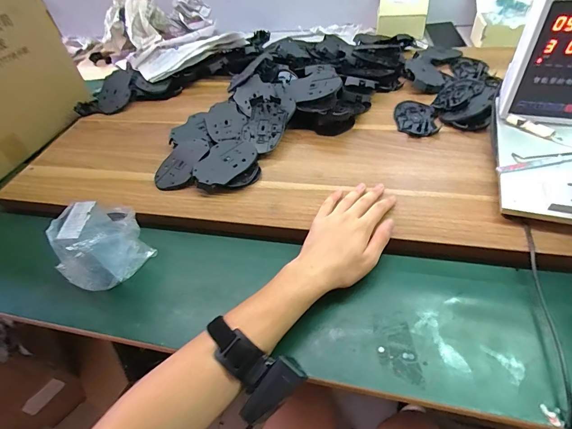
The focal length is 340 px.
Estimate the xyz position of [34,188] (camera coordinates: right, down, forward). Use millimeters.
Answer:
(-418, -44, 558)

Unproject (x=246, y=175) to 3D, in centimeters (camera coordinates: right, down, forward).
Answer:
(-6.3, -6.4, 54.3)

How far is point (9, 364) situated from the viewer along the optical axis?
79.2cm

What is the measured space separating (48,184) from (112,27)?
0.653 metres

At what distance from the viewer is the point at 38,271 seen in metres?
0.480

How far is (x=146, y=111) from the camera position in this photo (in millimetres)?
738

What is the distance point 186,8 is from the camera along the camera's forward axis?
92.9cm

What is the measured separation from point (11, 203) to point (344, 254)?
55.5 cm

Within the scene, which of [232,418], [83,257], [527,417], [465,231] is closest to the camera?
[527,417]

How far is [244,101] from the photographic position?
66.1 centimetres

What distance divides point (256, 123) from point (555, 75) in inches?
18.13

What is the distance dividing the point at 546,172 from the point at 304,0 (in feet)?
2.941

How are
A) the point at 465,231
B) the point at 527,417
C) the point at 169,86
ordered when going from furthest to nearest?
the point at 169,86 > the point at 465,231 > the point at 527,417

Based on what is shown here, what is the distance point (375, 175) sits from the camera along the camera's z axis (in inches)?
20.91

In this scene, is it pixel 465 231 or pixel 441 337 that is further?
pixel 465 231

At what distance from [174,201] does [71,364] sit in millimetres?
756

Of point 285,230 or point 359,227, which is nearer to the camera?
point 359,227

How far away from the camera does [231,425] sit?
1011 millimetres

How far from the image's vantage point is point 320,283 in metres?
0.381

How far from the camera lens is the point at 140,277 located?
0.477 metres

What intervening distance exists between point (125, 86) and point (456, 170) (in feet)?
2.350

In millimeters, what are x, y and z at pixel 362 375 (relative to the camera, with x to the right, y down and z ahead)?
(82, 173, 360)

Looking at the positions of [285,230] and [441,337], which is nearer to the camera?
[441,337]
